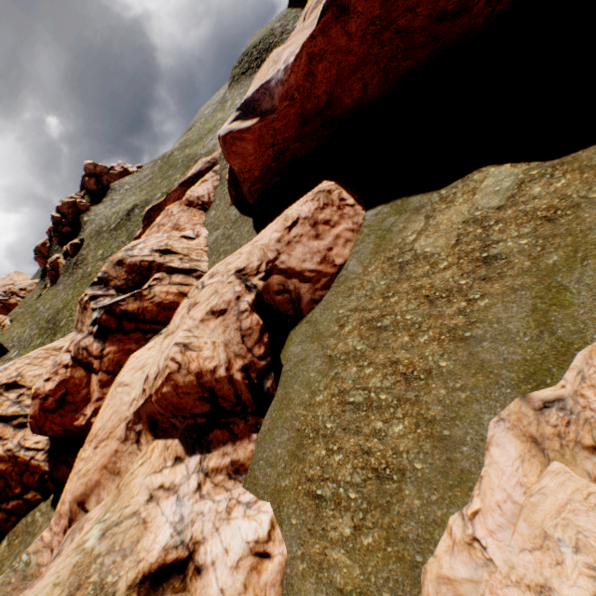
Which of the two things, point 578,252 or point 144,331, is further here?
point 144,331

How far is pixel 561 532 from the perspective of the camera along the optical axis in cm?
500

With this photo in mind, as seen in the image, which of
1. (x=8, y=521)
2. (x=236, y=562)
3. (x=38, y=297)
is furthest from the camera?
(x=38, y=297)

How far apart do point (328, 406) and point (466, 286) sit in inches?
249

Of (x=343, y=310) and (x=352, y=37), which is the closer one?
(x=343, y=310)

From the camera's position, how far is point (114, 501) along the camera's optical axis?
11.6 m

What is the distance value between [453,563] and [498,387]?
420 centimetres

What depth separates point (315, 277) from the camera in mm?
14531

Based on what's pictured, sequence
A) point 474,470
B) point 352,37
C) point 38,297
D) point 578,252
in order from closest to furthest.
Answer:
point 474,470
point 578,252
point 352,37
point 38,297

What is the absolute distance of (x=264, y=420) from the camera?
39.3 feet

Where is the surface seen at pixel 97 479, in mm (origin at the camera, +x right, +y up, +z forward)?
(-9996, -9022, 14844)

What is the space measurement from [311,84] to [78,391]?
24.8 meters

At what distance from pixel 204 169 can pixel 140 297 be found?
75.6 ft

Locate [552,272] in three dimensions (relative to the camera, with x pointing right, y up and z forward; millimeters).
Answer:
(7365, 741, 8617)

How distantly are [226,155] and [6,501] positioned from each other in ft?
95.0

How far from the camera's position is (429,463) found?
317 inches

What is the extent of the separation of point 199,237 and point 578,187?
91.1ft

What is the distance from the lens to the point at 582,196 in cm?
912

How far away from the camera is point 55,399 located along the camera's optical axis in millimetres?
19922

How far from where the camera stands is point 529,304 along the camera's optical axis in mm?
8570

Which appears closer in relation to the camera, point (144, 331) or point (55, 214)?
point (144, 331)

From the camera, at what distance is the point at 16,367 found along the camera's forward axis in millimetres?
26047

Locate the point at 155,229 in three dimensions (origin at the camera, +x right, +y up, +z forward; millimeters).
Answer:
(-15800, 7565, 32938)
